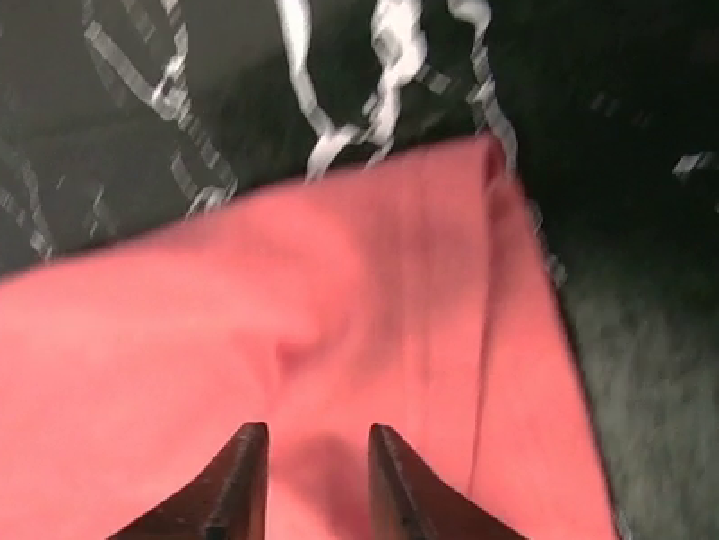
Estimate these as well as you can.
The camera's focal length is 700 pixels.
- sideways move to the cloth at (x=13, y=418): left: 14 cm
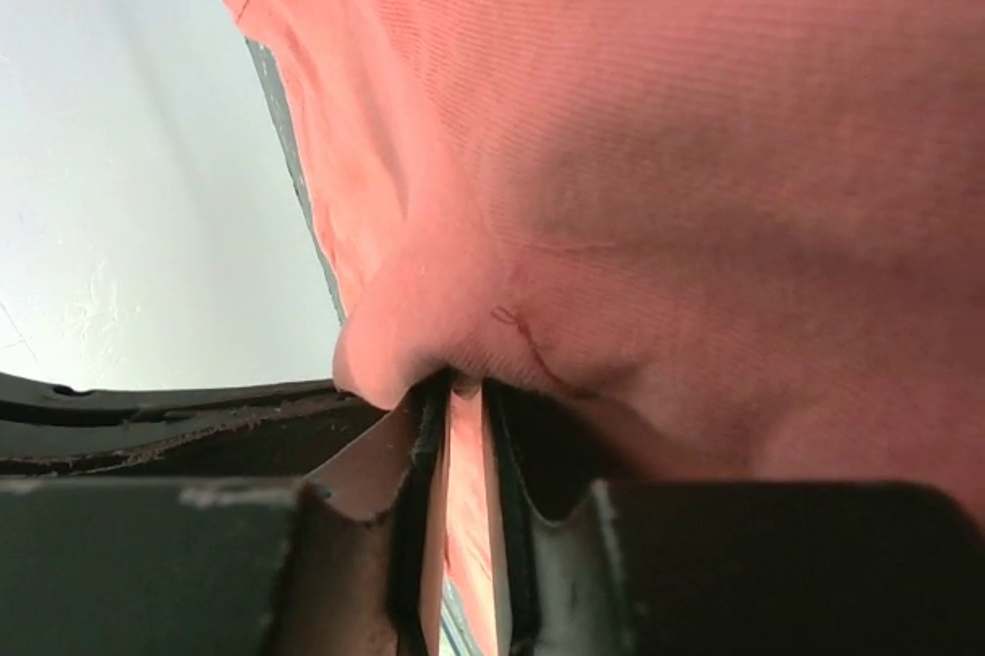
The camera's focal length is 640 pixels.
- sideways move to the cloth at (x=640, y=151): right: 2 cm
